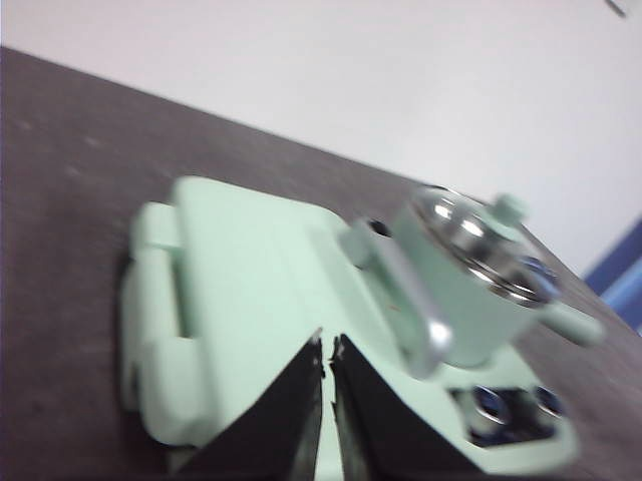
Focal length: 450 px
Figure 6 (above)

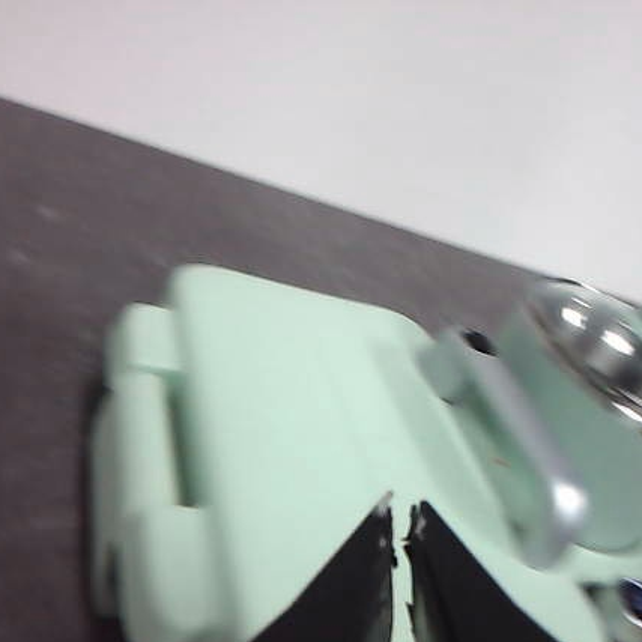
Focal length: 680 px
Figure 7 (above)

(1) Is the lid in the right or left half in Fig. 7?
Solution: right
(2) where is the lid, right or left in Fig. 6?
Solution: right
